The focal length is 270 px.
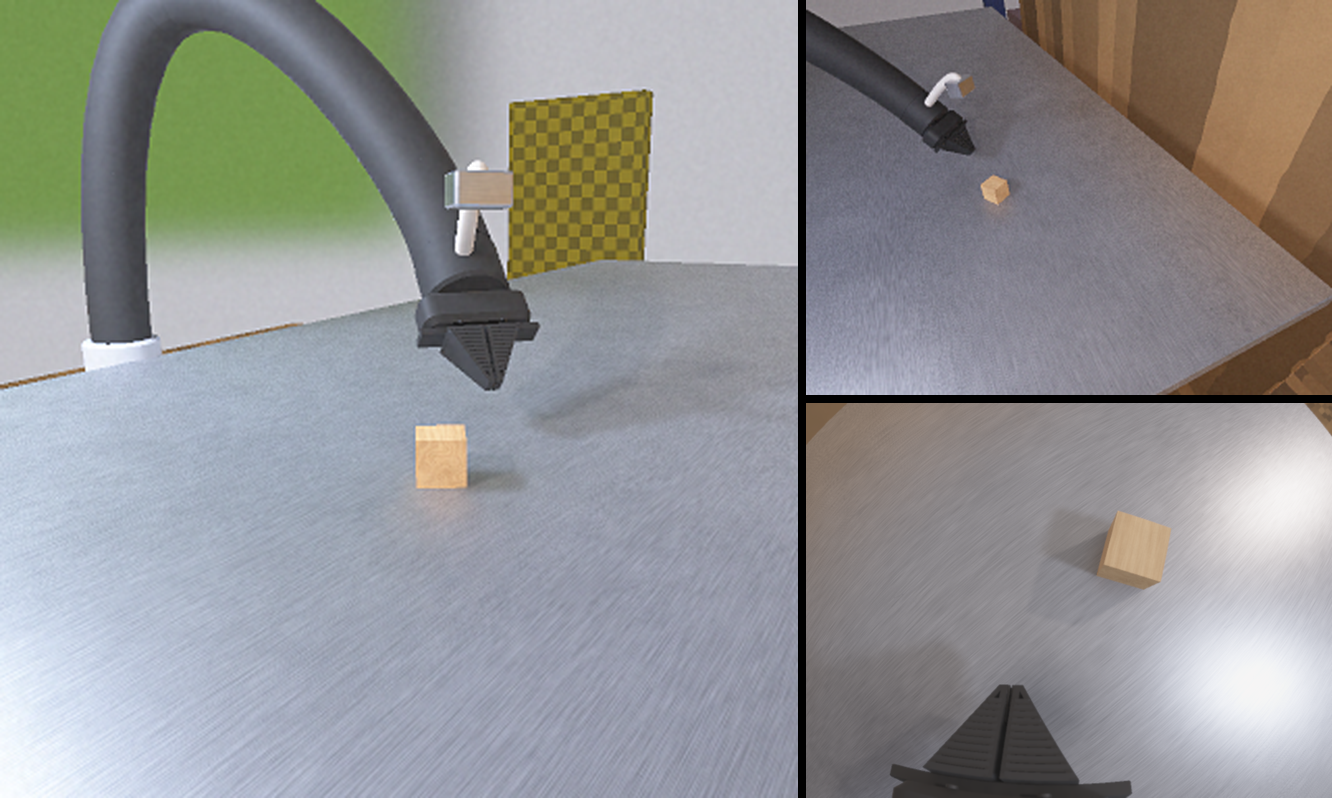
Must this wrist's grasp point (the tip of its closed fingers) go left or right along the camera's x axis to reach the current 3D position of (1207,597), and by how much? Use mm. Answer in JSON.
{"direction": "right", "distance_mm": 122}

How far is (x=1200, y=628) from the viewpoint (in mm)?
170

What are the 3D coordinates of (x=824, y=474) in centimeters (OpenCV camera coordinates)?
(-24.8, -12.7, 17.6)

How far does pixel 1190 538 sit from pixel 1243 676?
0.109 meters

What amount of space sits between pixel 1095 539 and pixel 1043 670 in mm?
89

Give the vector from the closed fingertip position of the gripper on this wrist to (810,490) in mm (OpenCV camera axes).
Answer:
(-240, -156, 50)

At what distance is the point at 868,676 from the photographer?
0.528 feet

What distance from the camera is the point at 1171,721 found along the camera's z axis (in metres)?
0.164

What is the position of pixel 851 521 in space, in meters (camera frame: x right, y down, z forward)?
(-0.183, -0.066, 0.172)

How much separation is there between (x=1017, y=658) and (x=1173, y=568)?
0.118 metres

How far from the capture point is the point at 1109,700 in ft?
0.539

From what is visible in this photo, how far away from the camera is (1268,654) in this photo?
0.555 ft

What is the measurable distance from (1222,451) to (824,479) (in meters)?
0.376

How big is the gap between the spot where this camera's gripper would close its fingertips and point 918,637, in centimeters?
8.8

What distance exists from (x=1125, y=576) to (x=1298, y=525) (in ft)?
0.621

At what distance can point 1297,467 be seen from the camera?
0.617 feet

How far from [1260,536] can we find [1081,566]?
0.151 meters

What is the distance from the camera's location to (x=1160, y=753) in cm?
16.1

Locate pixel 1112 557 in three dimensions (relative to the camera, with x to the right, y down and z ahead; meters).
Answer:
(0.022, -0.022, 0.140)

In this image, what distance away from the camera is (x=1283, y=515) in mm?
181

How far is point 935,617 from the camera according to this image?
0.546 ft
